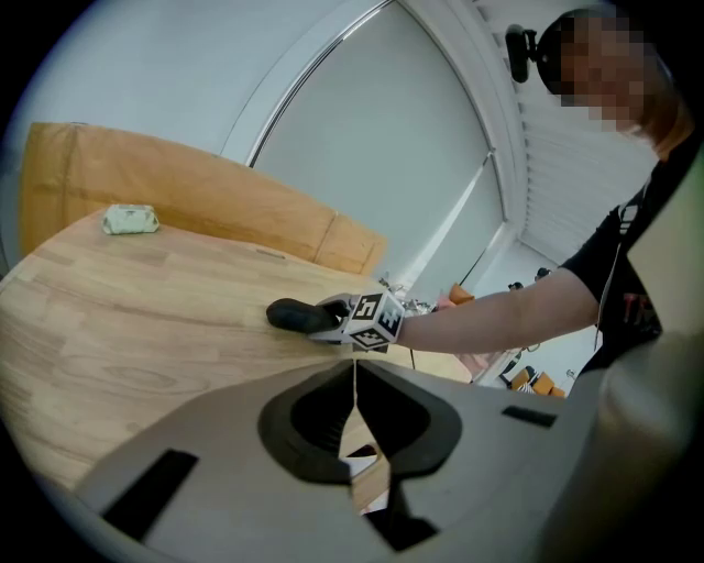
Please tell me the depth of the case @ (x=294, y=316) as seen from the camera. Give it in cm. 31.9 centimetres.
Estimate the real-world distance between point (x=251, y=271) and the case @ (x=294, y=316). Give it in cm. 25.0 centimetres.
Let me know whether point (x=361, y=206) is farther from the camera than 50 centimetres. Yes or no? Yes.
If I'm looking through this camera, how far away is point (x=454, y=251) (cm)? 205.5 centimetres.
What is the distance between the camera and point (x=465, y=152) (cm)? 123.4 centimetres.
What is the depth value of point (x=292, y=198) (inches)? 24.0 inches.
